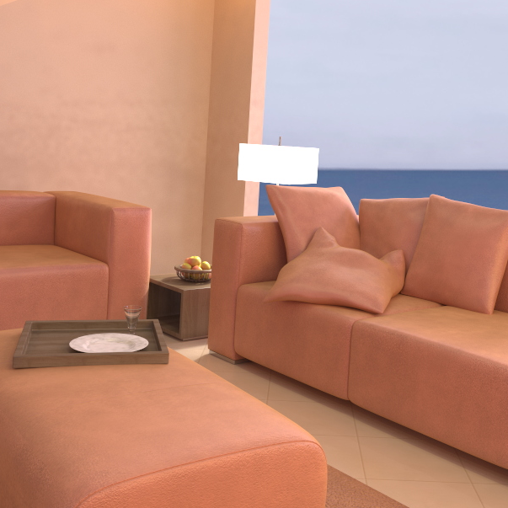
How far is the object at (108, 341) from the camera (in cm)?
236.2
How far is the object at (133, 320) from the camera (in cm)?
255.4
